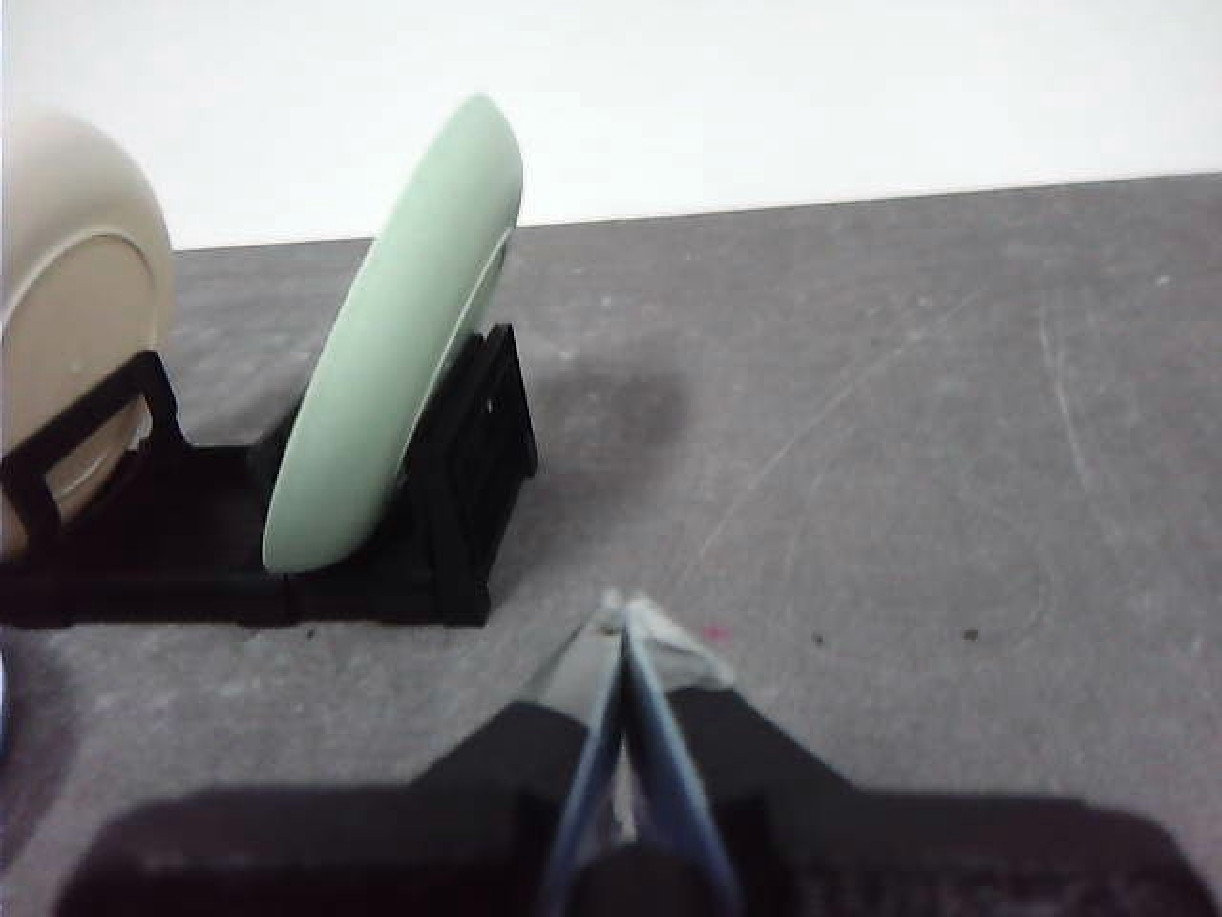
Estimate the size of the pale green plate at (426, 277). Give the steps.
Actual size ≈ 17.4 cm
Edge pixels: (281, 571), (504, 121)
Size in pixels = √((504 − 281)² + (571 − 121)²) = 502 px
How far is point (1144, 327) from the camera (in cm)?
48.7
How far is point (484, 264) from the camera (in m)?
0.290
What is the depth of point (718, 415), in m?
0.456
